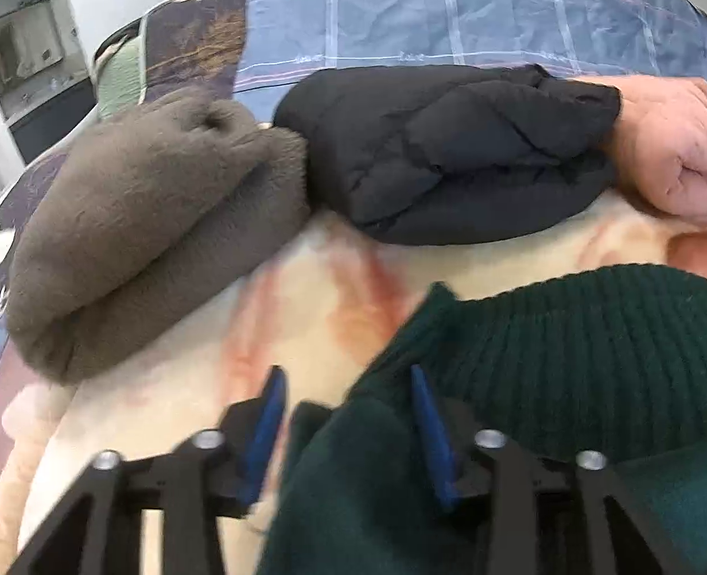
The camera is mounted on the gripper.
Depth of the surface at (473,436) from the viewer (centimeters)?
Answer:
7.8 cm
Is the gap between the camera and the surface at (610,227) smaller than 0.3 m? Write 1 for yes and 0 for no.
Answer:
1
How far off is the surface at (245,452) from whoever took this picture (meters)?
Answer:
0.075 m
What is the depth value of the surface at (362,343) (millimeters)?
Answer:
177 mm
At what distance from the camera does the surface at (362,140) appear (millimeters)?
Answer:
190 mm
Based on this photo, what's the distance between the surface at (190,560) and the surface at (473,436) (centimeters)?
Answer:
6.8 cm
